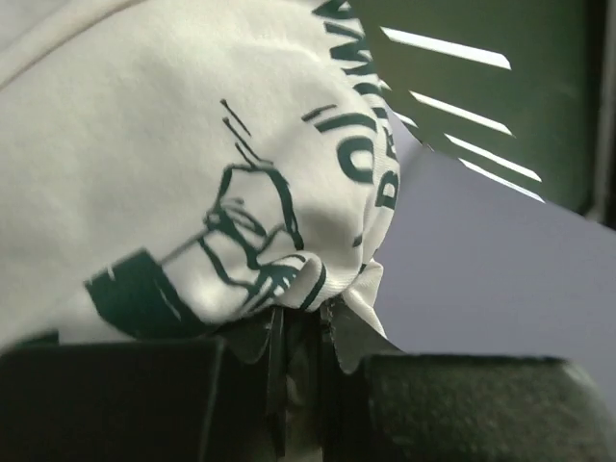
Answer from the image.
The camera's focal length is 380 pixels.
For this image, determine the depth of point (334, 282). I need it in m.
0.105

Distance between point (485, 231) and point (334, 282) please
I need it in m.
0.930

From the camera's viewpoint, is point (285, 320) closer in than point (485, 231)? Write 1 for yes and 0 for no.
1

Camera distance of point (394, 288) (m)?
1.015

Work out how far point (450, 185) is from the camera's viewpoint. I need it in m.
1.003

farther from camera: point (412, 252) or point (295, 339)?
point (412, 252)

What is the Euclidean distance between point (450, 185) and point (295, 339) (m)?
0.995

